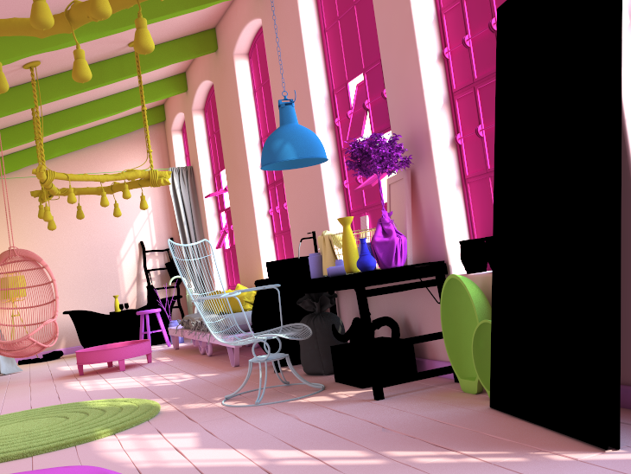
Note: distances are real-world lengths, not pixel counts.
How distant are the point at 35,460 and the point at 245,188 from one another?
5.42 m

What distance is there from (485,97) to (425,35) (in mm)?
684

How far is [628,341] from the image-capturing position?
3.66 metres

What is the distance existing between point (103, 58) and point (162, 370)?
3.84 m

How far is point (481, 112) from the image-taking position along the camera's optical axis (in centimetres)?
496

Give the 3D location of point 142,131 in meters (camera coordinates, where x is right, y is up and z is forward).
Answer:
(-3.09, 1.89, 13.73)

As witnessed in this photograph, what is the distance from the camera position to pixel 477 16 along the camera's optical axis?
16.0 feet

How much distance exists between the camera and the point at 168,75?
38.1 ft

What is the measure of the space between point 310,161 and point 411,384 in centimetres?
197

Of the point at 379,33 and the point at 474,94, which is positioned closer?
the point at 474,94

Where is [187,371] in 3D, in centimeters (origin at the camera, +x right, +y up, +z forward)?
(-133, -139, 796)

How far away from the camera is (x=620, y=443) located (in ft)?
10.00

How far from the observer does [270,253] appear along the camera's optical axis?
9302mm

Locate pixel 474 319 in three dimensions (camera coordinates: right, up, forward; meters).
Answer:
(1.00, -0.52, 4.82)

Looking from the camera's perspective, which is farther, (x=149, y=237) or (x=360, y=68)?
(x=149, y=237)

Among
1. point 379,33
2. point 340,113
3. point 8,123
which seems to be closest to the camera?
point 379,33

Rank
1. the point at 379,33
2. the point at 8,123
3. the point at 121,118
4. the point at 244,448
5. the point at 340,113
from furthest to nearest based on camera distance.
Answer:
the point at 121,118 > the point at 8,123 > the point at 340,113 > the point at 379,33 > the point at 244,448

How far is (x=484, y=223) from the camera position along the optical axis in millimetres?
5087

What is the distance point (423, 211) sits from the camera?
5.40 metres

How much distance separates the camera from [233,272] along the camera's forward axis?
1139 centimetres

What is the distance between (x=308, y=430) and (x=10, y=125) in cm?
829

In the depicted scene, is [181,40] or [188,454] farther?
[181,40]

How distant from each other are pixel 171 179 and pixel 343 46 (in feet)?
18.9
